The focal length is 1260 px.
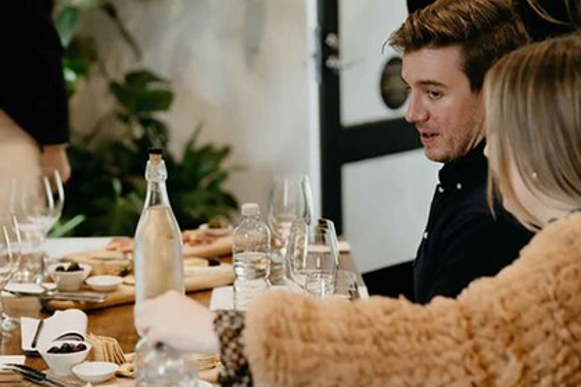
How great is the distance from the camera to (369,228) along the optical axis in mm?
4774

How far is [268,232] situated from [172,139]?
114 inches

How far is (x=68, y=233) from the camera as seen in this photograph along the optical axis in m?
4.52

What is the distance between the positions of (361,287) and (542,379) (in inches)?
23.4

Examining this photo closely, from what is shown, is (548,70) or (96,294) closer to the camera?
(548,70)

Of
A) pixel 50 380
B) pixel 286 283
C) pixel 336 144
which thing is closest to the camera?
pixel 50 380

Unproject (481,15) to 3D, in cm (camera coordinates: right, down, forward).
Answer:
(31, -29, 210)

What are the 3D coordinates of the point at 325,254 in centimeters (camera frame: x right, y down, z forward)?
(6, 10, 208)

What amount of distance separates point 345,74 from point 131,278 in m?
2.13

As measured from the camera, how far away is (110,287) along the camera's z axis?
2479 millimetres

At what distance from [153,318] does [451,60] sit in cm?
83

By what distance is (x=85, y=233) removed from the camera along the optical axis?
15.1ft

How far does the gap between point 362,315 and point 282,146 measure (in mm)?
3884

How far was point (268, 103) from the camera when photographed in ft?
17.0

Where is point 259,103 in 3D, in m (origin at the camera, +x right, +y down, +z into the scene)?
(-0.13, -0.37, 5.19)

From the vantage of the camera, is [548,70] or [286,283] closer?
[548,70]

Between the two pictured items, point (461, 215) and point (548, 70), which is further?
point (461, 215)

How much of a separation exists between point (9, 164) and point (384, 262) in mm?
1989

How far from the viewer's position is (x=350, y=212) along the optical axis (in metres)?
4.64

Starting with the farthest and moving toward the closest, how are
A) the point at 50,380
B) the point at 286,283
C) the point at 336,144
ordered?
1. the point at 336,144
2. the point at 286,283
3. the point at 50,380

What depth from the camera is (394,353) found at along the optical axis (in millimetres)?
1334

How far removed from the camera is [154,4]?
509 centimetres

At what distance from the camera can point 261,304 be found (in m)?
1.37
